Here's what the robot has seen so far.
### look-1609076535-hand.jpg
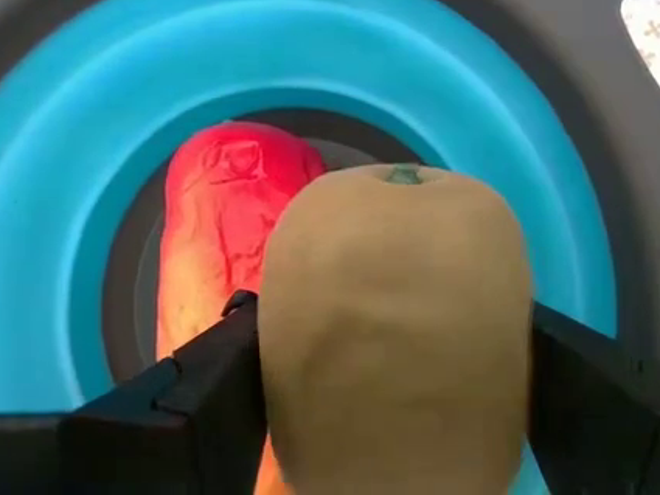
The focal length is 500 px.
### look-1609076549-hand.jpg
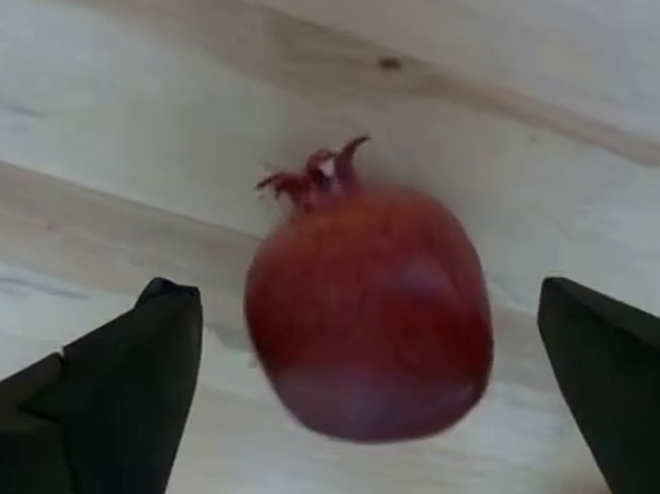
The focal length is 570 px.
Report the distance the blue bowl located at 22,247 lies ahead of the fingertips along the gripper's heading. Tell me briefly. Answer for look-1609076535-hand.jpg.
4.9 centimetres from the fingertips.
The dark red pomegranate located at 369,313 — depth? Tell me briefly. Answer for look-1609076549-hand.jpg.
About 9.5 centimetres.
